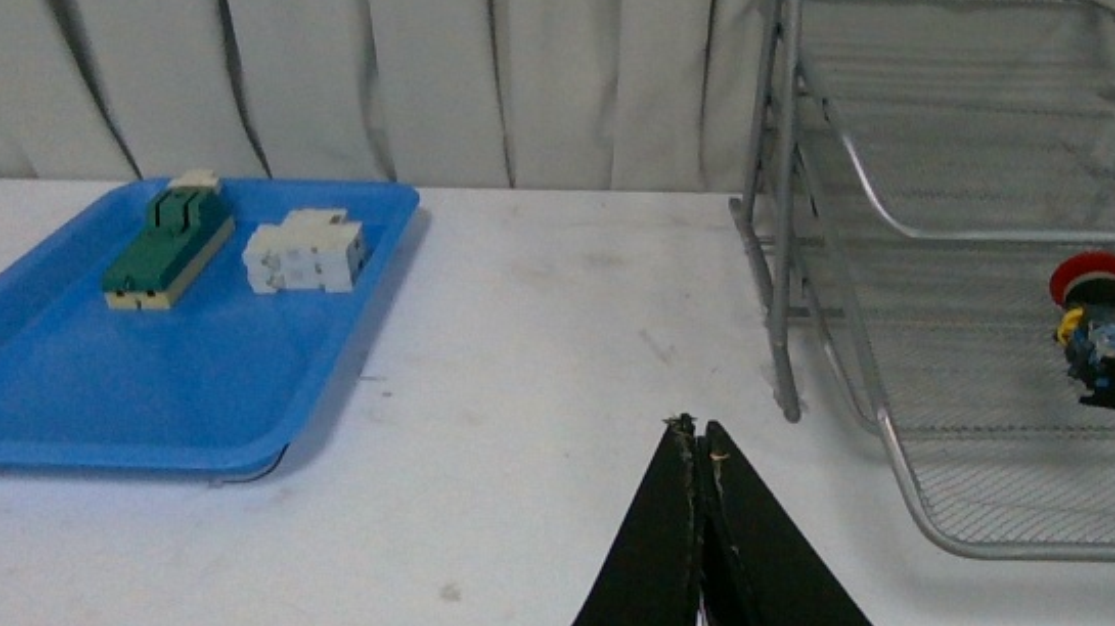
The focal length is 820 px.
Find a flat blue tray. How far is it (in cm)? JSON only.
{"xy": [80, 377], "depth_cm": 50.9}
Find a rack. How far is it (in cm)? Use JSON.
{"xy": [784, 258], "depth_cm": 49.7}
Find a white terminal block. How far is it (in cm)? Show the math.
Location: (303, 254)
Endpoints: (244, 252), (365, 249)
Apparent span = √((365 - 244)² + (252 - 249)²) = 121 px
Actual span ≈ 8.3 cm
Depth = focal length · actual span / apparent span = 820 · 8.3 / 121 = 56.2 cm
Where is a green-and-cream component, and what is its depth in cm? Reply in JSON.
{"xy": [162, 242], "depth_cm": 60.1}
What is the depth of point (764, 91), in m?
0.590
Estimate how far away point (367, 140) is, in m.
0.704
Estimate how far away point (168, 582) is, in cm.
38.2
